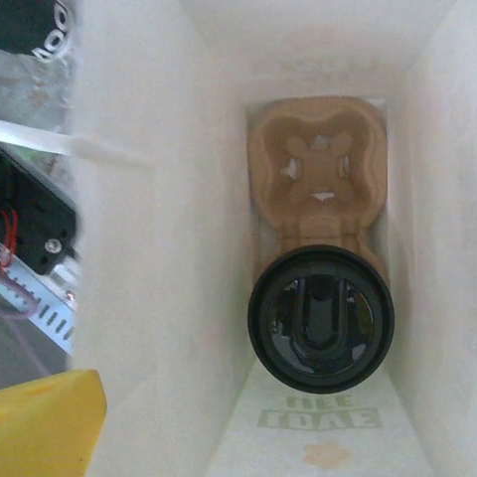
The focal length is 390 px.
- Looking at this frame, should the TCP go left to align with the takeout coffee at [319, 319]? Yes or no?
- no
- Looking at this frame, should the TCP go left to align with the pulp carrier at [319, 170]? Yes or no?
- no
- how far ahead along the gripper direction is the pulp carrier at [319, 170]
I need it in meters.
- Around 0.26 m forward.
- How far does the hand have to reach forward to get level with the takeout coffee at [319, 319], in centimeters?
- I'd say 11 cm.
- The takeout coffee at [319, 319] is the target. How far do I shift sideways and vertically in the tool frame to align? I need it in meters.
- It's 0.02 m right and 0.06 m down in the gripper's frame.
